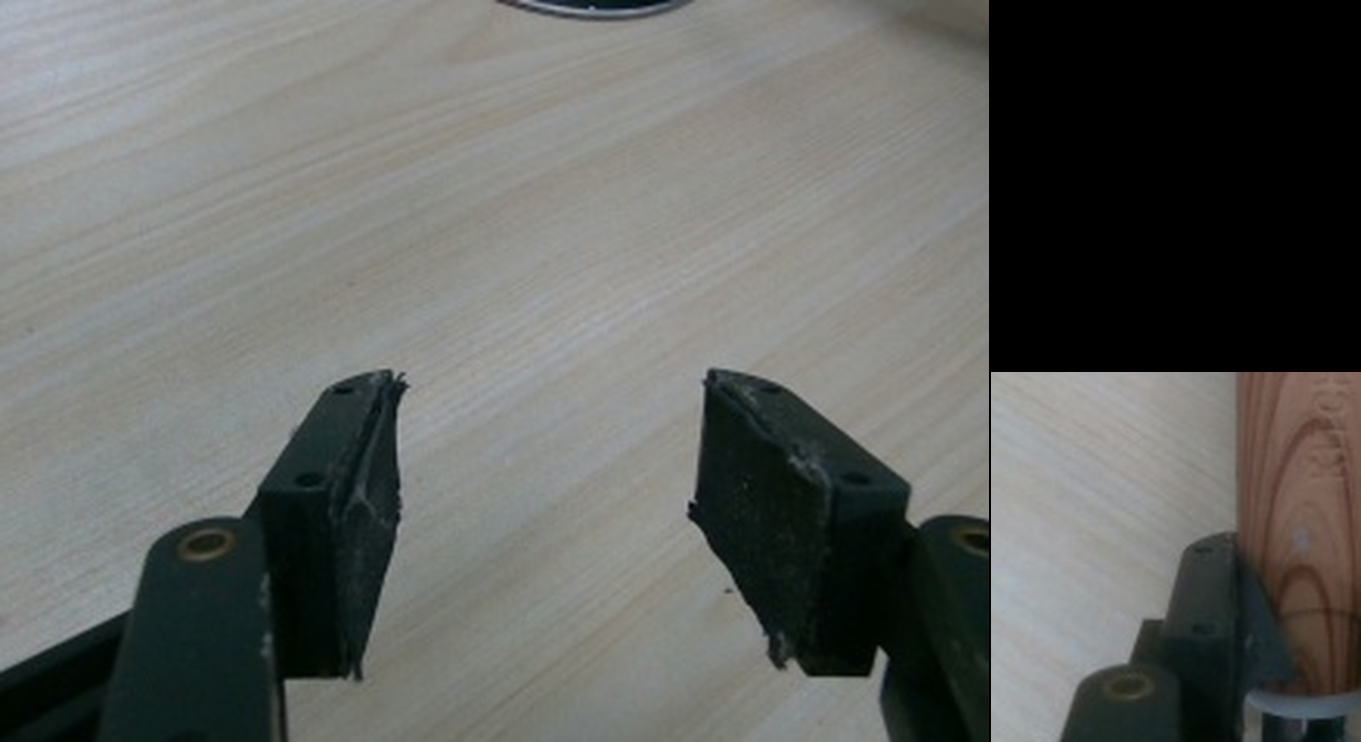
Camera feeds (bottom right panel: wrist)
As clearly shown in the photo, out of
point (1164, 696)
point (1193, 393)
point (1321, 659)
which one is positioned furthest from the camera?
point (1193, 393)

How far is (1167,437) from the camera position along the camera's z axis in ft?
0.409

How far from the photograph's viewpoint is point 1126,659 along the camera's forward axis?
133mm

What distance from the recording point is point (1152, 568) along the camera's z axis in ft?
0.423

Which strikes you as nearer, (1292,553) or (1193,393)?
(1292,553)

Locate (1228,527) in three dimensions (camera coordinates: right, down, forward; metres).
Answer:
(0.011, -0.006, 0.125)

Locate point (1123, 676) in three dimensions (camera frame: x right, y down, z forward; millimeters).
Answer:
(-6, 14, 74)

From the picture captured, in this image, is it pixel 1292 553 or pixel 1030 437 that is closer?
pixel 1292 553

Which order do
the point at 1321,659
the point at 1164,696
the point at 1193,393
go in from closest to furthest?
the point at 1164,696, the point at 1321,659, the point at 1193,393

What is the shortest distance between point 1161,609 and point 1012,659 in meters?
0.034

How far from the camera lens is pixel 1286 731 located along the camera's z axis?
0.307 feet

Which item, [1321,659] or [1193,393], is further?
[1193,393]

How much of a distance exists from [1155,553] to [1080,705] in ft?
0.203

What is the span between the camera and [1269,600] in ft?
0.299

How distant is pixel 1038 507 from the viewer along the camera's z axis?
133mm

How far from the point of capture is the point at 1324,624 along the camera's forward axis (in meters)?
0.089

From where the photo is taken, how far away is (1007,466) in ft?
0.436

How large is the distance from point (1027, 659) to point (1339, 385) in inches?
3.52

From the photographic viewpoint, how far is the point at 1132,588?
0.131 metres

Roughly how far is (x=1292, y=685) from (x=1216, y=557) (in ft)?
0.072

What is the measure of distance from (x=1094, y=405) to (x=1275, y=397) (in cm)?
5.4

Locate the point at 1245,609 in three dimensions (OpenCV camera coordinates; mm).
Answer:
(10, 8, 92)

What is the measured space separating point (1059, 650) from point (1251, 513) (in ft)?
0.208
